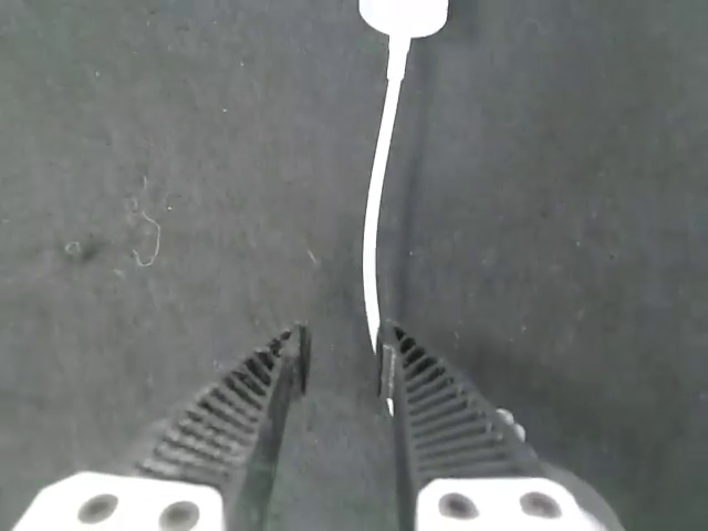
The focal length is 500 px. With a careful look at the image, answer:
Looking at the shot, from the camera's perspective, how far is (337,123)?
0.140 metres

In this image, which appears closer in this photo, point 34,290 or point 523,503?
point 523,503

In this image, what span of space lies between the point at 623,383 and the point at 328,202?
94mm

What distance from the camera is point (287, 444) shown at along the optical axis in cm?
14.4

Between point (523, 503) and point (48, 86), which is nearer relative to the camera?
point (523, 503)

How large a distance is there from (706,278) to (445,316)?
70 millimetres

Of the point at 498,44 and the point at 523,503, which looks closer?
the point at 523,503

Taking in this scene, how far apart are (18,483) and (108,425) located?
35 millimetres

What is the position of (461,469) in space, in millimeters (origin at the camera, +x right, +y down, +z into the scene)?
(19, 35, 83)

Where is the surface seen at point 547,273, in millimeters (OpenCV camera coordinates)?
(54, 4, 137)

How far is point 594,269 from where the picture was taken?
13.6 centimetres

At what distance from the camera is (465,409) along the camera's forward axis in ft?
0.316

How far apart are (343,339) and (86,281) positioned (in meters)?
0.076

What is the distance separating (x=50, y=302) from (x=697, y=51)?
0.629 feet

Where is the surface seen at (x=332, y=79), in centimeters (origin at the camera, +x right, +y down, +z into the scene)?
(-0.4, -5.0, 14.0)

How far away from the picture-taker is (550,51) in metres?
0.135

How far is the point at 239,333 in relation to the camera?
143 millimetres

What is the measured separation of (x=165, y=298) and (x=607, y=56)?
13.8 centimetres

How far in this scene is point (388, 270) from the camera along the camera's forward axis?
14.0 centimetres

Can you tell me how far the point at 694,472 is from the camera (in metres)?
0.137

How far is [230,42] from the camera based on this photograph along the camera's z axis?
0.465 ft
